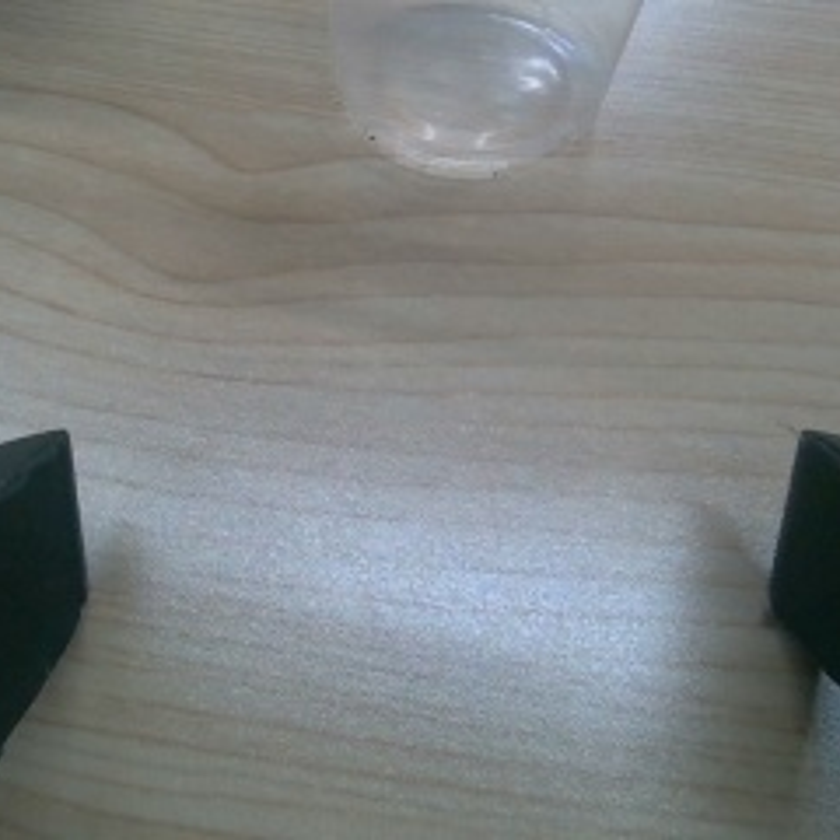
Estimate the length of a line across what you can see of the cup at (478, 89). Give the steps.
True span ~ 5.0 cm
Edge pixels: (341, 89), (607, 89)
Span in the image = 607 - 341 = 266 px
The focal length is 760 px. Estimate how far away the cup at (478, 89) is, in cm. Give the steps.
Depth = focal length * true span / span in the image = 760 * 5.0 / 266 = 14.3 cm
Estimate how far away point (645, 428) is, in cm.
11.1
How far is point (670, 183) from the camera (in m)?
0.132
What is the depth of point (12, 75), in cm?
14.6
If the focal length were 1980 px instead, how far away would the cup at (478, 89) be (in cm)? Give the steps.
Depth = focal length * true span / span in the image = 1980 * 5.0 / 266 = 37.2 cm
